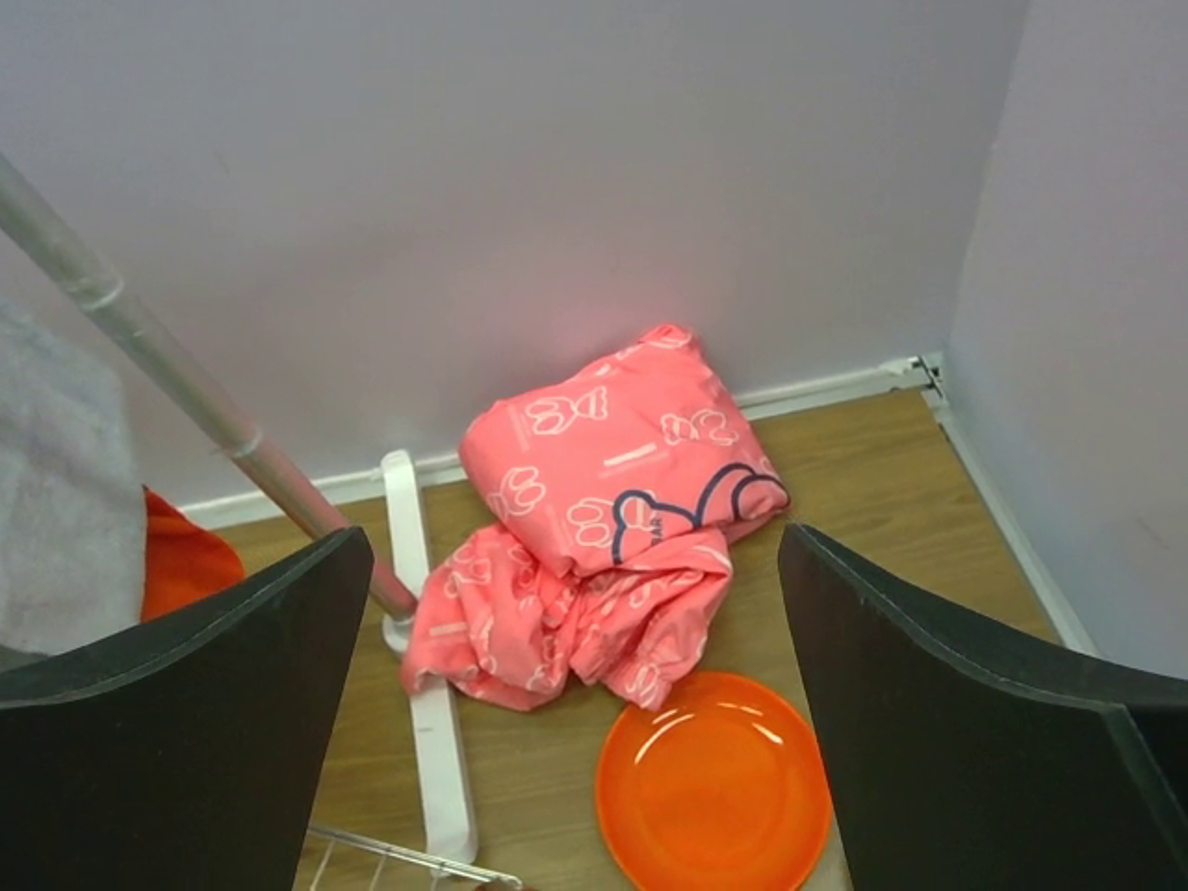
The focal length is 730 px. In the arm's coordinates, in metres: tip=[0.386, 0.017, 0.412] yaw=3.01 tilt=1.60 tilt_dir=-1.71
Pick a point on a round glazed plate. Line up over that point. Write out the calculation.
Round glazed plate: pixel (711, 789)
Going straight down, the gripper lands: below the picture
Offset right in the picture ~ 0.010 m
Offset up in the picture ~ 0.065 m
Picture right, in the arm's axes = (cos(yaw), sin(yaw)) = (cos(3.01), sin(3.01)) = (-0.991, 0.131)
Picture up, in the arm's axes = (-sin(yaw), cos(yaw)) = (-0.131, -0.991)
Move = offset right * picture right + offset up * picture up = 0.010 * (-0.991, 0.131) + 0.065 * (-0.131, -0.991) = (-0.018, -0.063) m
New position = tip + move = (0.386, 0.017) + (-0.018, -0.063) = (0.368, -0.046) m
Distance to move = sqrt((-0.018)**2 + (-0.063)**2) = 0.066 m
Lined up before moving (within 0.02 m)? 0.066 >= 0.02, so no
